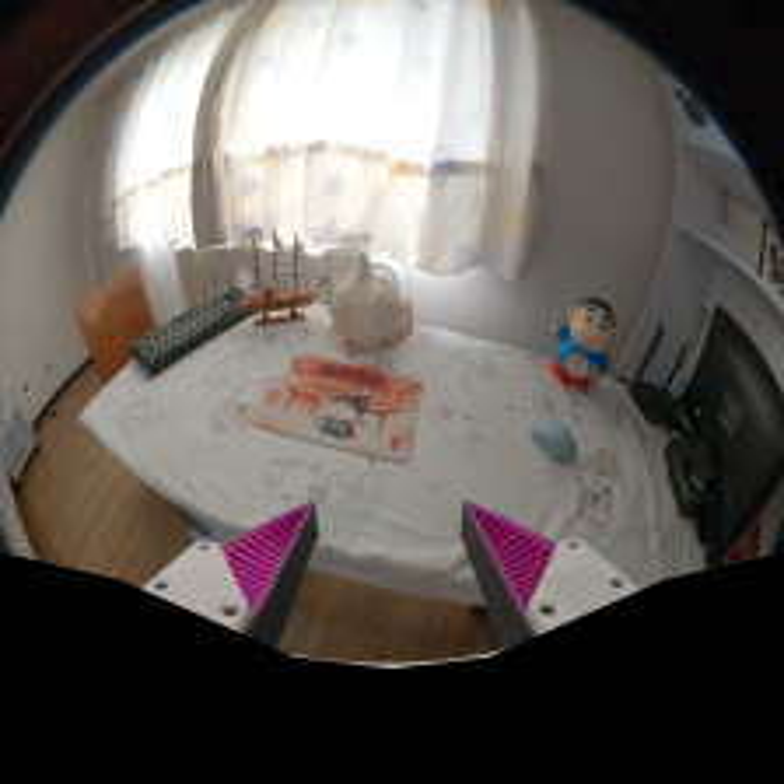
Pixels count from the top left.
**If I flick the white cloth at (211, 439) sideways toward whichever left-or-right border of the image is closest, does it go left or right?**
left

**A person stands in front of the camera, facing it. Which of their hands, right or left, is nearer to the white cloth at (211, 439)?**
right

